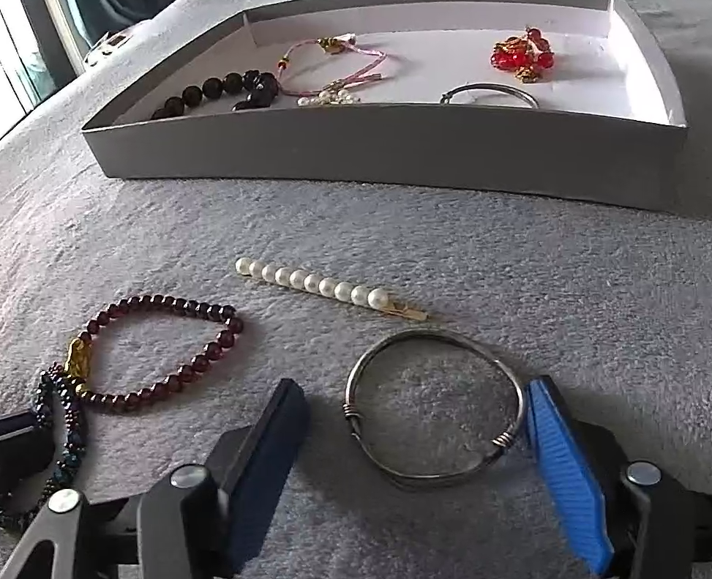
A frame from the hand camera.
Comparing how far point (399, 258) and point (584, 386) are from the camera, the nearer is point (584, 386).
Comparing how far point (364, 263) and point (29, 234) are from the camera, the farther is point (29, 234).
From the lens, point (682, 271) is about 11.8 cm away.
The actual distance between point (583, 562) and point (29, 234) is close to 31.1 cm.
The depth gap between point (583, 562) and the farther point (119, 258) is 10.8 cm.
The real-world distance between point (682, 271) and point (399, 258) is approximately 9.6 cm.
